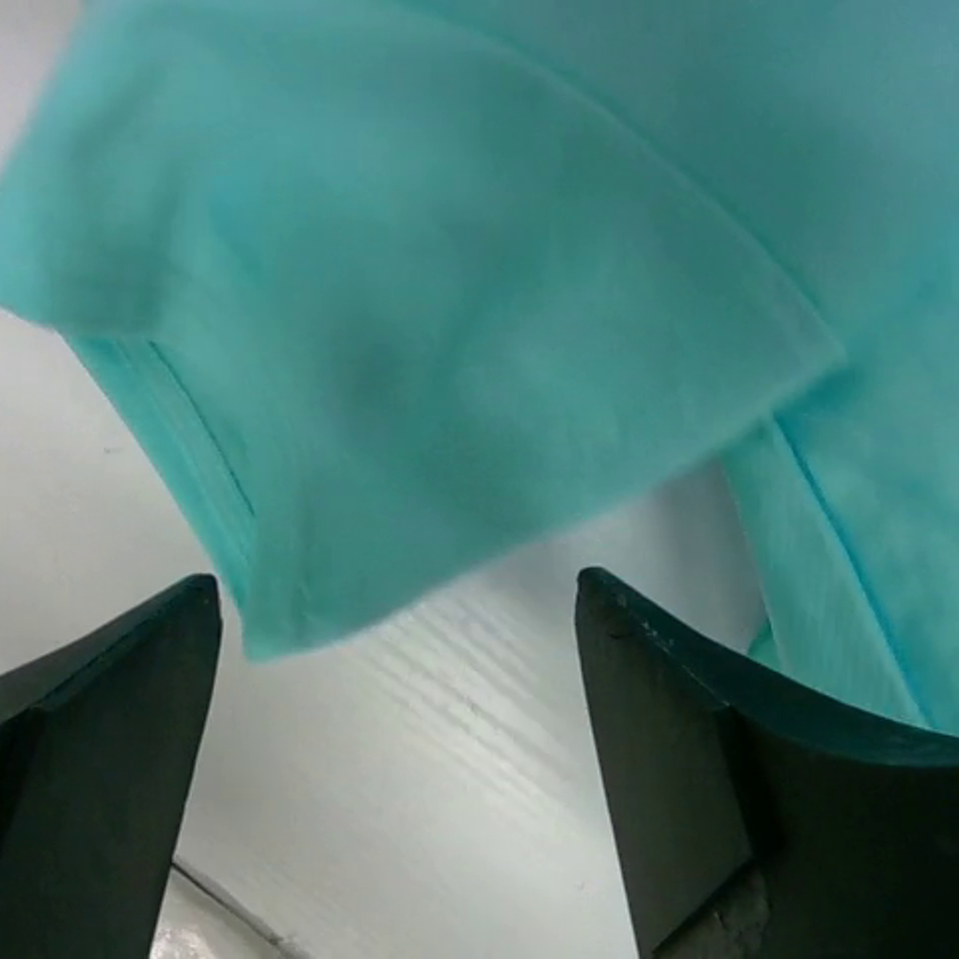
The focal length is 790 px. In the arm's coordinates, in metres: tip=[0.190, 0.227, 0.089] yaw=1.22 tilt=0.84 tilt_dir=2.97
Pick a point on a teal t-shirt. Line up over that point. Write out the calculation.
Teal t-shirt: at (338, 308)
Spot straight below the gripper: (455, 542)
Gap right in the picture ≈ -0.012 m
Gap up in the picture ≈ 0.054 m
Picture right, in the arm's axes = (cos(yaw), sin(yaw)) = (cos(1.22), sin(1.22)) = (0.344, 0.939)
Picture up, in the arm's axes = (-sin(yaw), cos(yaw)) = (-0.939, 0.344)
Move = gap right · picture right + gap up · picture up = -0.012 · (0.344, 0.939) + 0.054 · (-0.939, 0.344) = (-0.055, 0.007) m
Goal = tip + move = (0.190, 0.227) + (-0.055, 0.007) = (0.135, 0.234) m
Distance to move = √((-0.055)² + 0.007²) = 0.055 m
Lined up before moving (within 0.02 m)? 0.055 ≥ 0.02, so no
